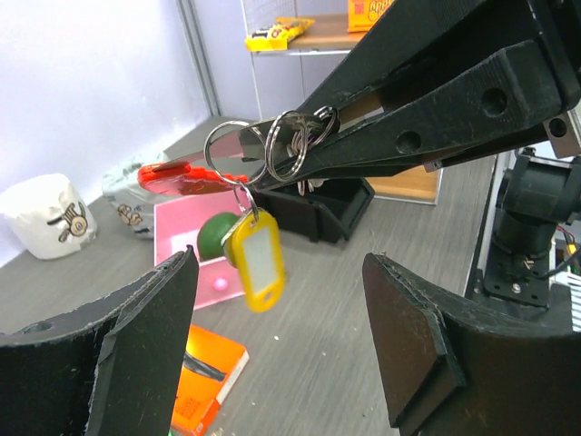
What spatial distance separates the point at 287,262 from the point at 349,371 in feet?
0.608

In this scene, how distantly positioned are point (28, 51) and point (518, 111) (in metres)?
0.758

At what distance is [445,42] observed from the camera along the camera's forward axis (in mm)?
113

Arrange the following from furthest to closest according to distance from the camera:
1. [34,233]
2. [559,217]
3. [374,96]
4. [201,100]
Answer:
[201,100] > [34,233] > [559,217] > [374,96]

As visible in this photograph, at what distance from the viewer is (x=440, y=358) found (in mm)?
80

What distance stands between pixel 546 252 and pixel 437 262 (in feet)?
0.450

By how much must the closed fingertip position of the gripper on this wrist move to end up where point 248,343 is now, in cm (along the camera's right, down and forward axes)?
(-4.9, 13.3, 28.4)

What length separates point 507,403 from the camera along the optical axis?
6.0 cm

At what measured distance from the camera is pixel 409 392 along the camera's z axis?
101mm

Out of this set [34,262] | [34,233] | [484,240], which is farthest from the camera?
[34,262]

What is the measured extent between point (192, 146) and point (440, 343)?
0.842 metres

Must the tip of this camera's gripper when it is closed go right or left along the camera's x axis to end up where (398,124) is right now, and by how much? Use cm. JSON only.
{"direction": "right", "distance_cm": 4.2}

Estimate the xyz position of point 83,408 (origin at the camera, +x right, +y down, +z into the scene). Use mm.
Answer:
(-39, 35, 65)

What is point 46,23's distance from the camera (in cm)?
61.2

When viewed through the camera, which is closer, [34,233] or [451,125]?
[451,125]

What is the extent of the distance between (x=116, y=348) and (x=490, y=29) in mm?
133

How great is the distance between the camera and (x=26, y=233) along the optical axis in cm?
56.1

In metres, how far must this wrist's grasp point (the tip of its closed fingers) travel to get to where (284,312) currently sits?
0.327

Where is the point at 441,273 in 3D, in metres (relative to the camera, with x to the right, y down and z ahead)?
(0.201, 0.072, 0.475)

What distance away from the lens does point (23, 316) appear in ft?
1.682

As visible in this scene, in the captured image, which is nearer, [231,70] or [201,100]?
[231,70]

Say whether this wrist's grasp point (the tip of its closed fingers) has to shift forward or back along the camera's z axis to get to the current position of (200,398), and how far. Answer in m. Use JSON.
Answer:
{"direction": "forward", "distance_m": 0.217}

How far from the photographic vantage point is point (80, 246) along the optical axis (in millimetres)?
606

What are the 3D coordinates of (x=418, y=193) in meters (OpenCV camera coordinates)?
(0.210, -0.043, 0.586)

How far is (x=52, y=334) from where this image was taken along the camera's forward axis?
67 millimetres

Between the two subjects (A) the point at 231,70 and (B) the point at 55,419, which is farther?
(A) the point at 231,70

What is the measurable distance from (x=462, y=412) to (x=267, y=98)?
87.3cm
